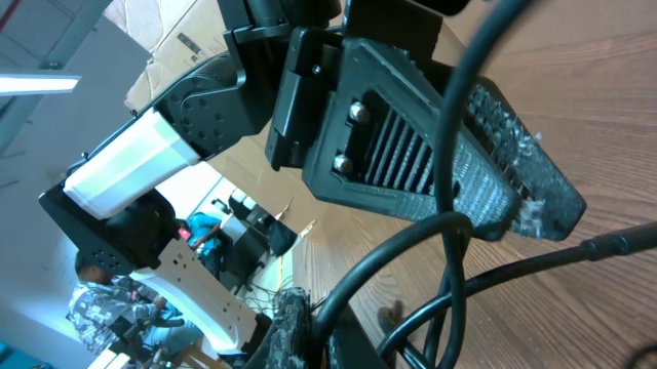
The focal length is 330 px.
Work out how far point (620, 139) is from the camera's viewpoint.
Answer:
approximately 40.9 centimeters
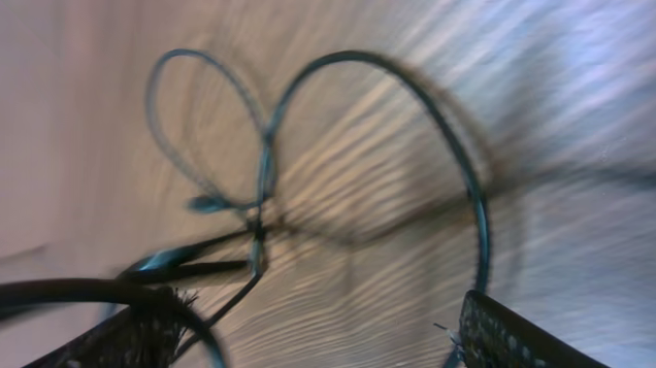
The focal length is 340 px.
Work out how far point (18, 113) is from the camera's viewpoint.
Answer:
approximately 51.4 centimeters
